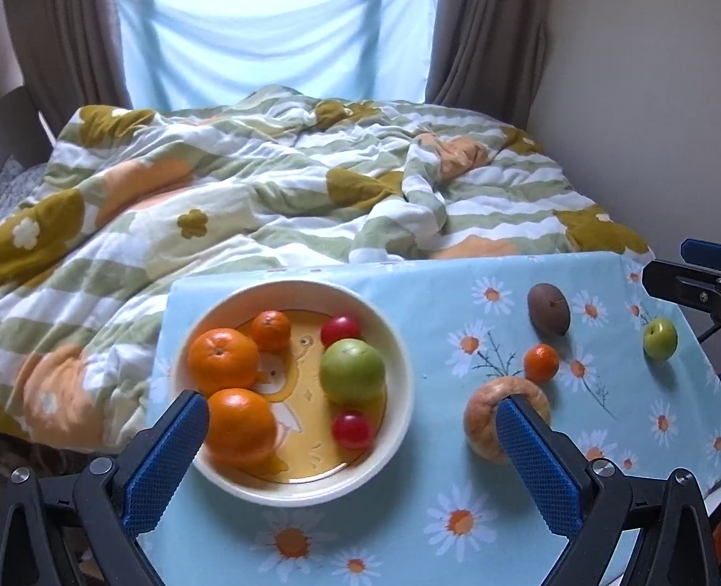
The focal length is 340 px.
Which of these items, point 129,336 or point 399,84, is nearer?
point 129,336

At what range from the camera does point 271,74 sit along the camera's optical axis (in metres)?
1.18

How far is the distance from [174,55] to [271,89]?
19.67 inches

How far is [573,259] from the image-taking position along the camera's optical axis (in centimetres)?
42.2

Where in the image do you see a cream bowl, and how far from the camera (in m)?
(401, 346), 0.281 m

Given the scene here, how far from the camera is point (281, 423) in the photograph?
0.854 feet

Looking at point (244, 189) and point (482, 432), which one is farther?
point (244, 189)

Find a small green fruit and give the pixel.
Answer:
(659, 338)

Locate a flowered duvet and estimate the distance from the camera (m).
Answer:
[247, 207], 0.670 m

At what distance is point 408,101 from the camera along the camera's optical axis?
3.897ft

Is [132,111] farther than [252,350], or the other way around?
[132,111]

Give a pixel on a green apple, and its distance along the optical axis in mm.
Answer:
(353, 370), 247 mm

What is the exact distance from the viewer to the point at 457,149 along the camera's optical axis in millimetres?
911

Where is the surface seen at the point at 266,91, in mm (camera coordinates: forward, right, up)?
(1065, -343, 744)

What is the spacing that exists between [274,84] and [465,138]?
748 mm

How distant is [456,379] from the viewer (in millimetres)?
303

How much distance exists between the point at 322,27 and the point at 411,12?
37.9 centimetres

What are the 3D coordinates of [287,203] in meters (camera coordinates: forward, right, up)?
(0.701, -0.156, 0.192)

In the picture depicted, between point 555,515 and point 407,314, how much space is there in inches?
11.21

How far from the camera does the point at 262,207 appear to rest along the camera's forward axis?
0.69 metres

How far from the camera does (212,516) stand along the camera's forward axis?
8.19 inches
